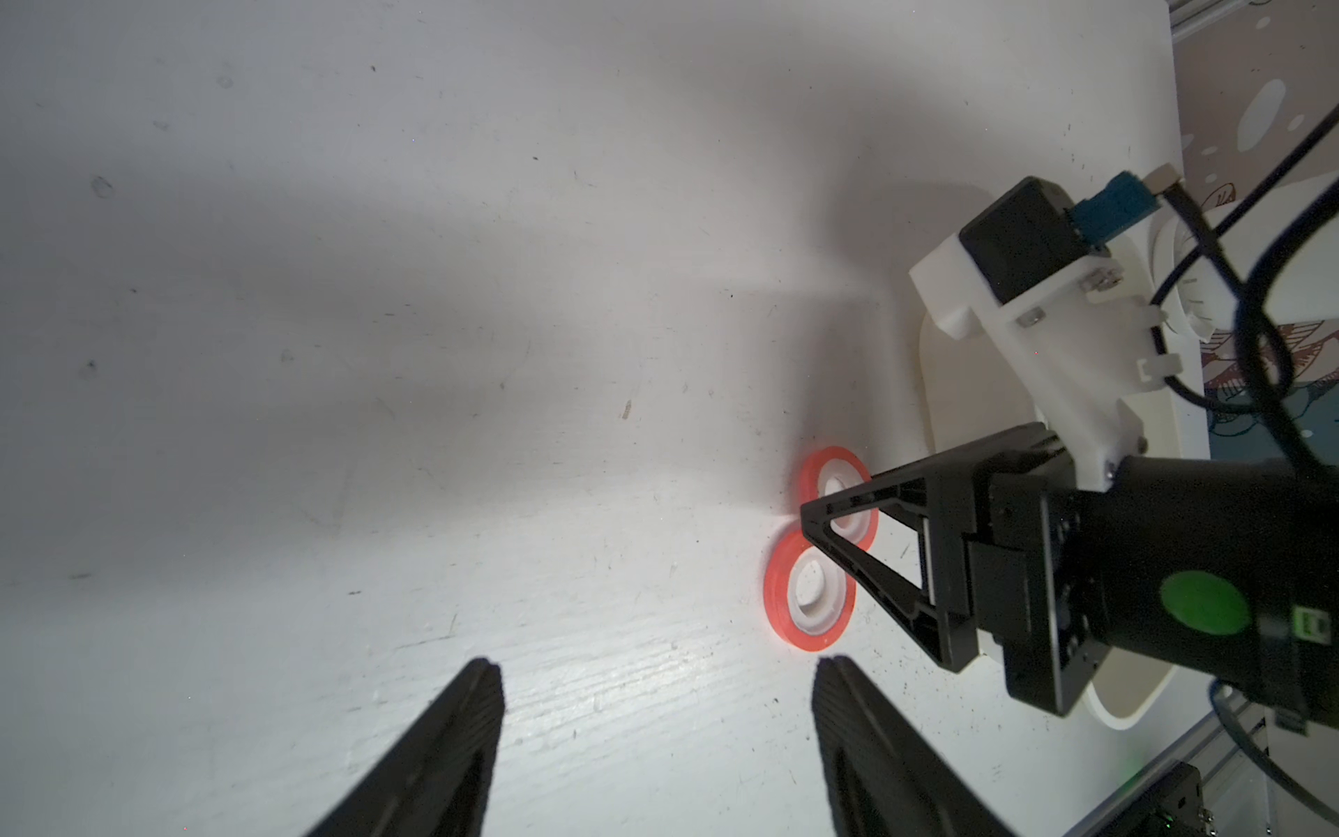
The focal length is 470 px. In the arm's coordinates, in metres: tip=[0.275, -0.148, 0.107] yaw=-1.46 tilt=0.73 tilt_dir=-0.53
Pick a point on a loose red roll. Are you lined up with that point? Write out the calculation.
Loose red roll: pixel (808, 591)
Going straight down, the gripper lands at: (545, 575)
Offset right in the image ≈ 0.131 m
Offset up in the image ≈ -0.022 m
Image right, in the arm's axes = (cos(yaw), sin(yaw)) = (cos(-1.46), sin(-1.46)) = (0.111, -0.994)
Image up, in the arm's axes = (-sin(yaw), cos(yaw)) = (0.994, 0.111)
Move = offset right × image right + offset up × image up = 0.131 × (0.111, -0.994) + (-0.022) × (0.994, 0.111) = (-0.007, -0.133) m
Target = tip + move = (0.275, -0.148) + (-0.007, -0.133) = (0.268, -0.281) m
Length of the move = √((-0.007)² + (-0.133)²) = 0.133 m
Lined up (within 0.02 m)? 0.133 ≥ 0.02, so no
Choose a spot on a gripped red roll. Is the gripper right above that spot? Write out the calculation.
Gripped red roll: pixel (837, 472)
Going straight down, the gripper lands at: (545, 575)
Offset right in the image ≈ 0.147 m
Offset up in the image ≈ 0.034 m
Image right, in the arm's axes = (cos(yaw), sin(yaw)) = (cos(-1.46), sin(-1.46)) = (0.111, -0.994)
Image up, in the arm's axes = (-sin(yaw), cos(yaw)) = (0.994, 0.111)
Move = offset right × image right + offset up × image up = 0.147 × (0.111, -0.994) + 0.034 × (0.994, 0.111) = (0.050, -0.142) m
Target = tip + move = (0.275, -0.148) + (0.050, -0.142) = (0.325, -0.290) m
Length of the move = √(0.050² + (-0.142)²) = 0.151 m
Lined up (within 0.02 m)? 0.151 ≥ 0.02, so no
